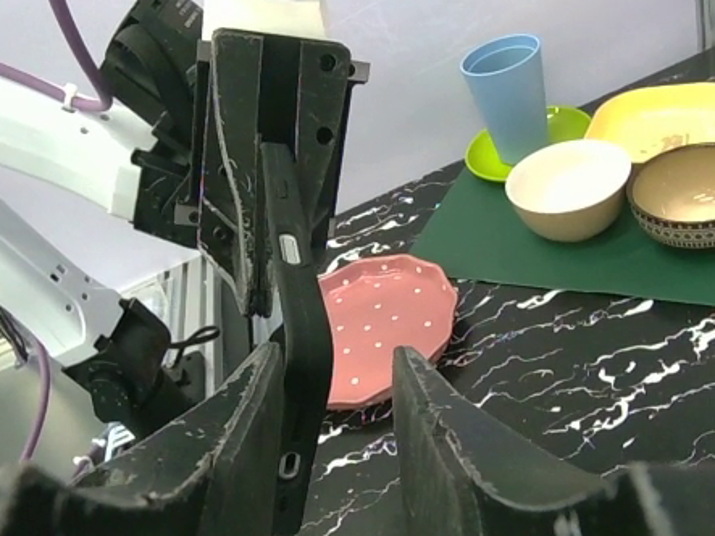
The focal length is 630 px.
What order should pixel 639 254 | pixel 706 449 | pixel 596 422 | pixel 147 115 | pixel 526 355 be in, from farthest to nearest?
1. pixel 639 254
2. pixel 526 355
3. pixel 596 422
4. pixel 706 449
5. pixel 147 115

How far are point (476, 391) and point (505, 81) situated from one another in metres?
0.335

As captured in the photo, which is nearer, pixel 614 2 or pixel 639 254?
pixel 639 254

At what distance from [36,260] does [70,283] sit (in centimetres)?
3.3

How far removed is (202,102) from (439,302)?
37.4cm

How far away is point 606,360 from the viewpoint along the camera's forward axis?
0.512m

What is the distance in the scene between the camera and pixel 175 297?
2.728 ft

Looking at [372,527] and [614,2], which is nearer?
[372,527]

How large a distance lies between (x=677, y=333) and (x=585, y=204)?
135 millimetres

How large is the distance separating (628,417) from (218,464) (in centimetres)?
45.4

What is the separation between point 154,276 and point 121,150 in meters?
0.535

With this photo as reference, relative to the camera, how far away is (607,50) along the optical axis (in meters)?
0.826

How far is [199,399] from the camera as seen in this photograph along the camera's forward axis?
0.650 m

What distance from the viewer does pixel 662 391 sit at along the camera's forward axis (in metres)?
0.473

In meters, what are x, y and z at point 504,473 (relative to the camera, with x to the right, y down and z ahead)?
(0.017, 0.024, 0.074)

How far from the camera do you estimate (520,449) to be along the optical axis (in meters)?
0.086

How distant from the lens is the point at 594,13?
0.795 meters

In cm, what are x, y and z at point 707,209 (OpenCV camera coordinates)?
(30.8, -5.2, 56.0)

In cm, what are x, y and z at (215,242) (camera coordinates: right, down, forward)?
(-6.5, -1.1, 28.7)

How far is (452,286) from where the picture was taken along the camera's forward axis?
610 mm

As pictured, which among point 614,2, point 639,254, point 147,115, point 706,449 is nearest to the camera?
point 147,115

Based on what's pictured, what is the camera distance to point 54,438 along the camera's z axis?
2.309 ft

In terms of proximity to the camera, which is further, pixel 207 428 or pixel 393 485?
pixel 393 485
